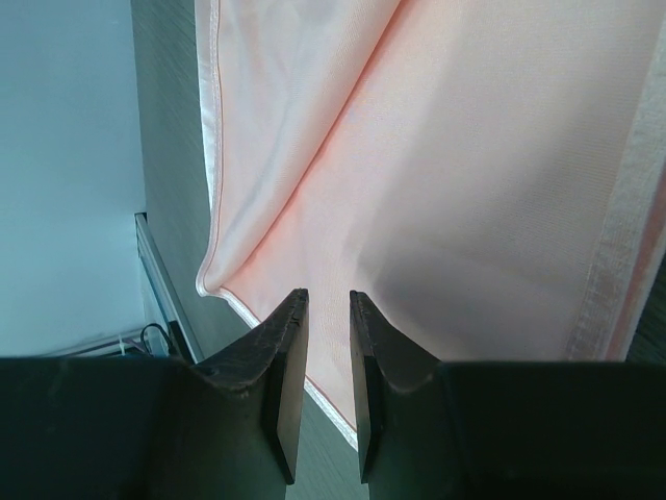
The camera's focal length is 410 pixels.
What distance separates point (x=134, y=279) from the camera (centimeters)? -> 72.3 cm
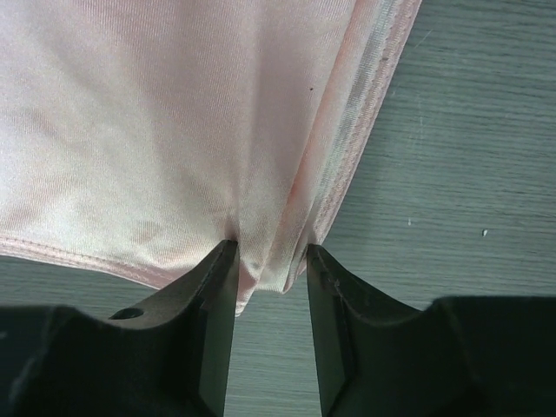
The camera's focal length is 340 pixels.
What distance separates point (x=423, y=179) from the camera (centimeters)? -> 13.5 cm
